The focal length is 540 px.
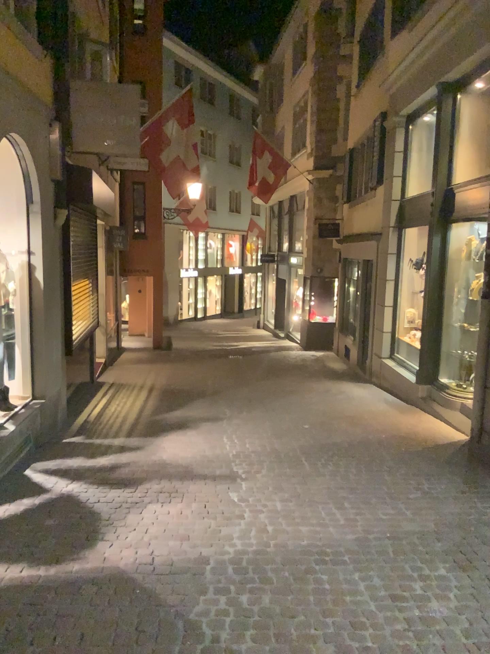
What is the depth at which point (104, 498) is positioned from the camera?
4086 mm

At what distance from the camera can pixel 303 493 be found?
4.36 meters

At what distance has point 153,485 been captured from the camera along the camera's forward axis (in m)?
4.38

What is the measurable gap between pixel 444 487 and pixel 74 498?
2976 millimetres

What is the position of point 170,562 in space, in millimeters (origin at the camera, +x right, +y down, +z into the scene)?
(-426, 1412, 3176)

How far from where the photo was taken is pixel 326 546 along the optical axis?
11.3 feet

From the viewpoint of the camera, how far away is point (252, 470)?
486 cm

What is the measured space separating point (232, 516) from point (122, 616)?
1318 mm

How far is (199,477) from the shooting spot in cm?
461

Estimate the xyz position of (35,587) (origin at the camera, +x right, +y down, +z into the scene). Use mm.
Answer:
(-1094, 1406, 2861)

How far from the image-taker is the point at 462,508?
412cm

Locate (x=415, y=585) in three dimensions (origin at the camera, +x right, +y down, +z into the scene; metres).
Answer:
(0.95, 1.47, 3.02)

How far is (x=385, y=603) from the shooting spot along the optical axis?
2.84 meters

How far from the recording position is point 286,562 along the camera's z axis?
3219mm
